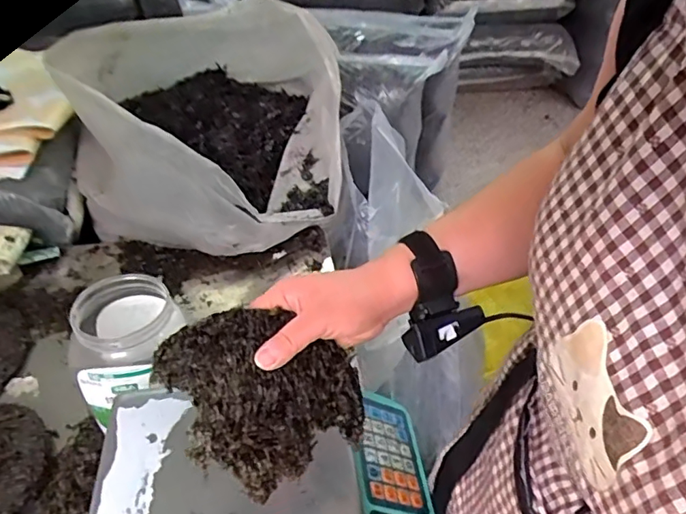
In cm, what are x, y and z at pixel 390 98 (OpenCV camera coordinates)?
(11.2, -37.4, 128.1)

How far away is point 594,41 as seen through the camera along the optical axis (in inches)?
100.71

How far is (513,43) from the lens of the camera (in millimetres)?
2662

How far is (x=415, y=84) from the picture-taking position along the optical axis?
1.282 meters

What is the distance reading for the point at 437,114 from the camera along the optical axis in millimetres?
1487

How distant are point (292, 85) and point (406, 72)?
0.903ft

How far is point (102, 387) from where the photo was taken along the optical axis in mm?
609

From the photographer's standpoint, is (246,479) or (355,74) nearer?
(246,479)

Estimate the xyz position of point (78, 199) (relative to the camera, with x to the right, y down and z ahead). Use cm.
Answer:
(-50.2, -10.9, 102.1)

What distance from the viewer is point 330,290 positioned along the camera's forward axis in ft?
1.402

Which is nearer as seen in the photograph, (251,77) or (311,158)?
(311,158)

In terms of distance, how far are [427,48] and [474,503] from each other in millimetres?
1191

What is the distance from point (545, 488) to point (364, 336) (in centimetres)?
17.6

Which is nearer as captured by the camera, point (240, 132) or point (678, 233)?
point (678, 233)

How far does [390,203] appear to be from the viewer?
1.102 metres

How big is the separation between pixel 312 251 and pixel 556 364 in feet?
2.485

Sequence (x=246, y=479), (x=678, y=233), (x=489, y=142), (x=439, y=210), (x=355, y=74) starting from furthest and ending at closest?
(x=489, y=142) → (x=355, y=74) → (x=439, y=210) → (x=246, y=479) → (x=678, y=233)

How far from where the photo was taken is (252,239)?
0.944 m

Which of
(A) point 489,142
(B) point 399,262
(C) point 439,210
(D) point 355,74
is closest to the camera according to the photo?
(B) point 399,262

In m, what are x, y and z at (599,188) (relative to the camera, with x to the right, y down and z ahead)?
(0.118, -0.031, 0.251)

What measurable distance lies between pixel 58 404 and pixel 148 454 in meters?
0.335

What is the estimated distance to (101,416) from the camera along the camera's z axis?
25.89 inches

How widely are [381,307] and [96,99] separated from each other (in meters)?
0.714
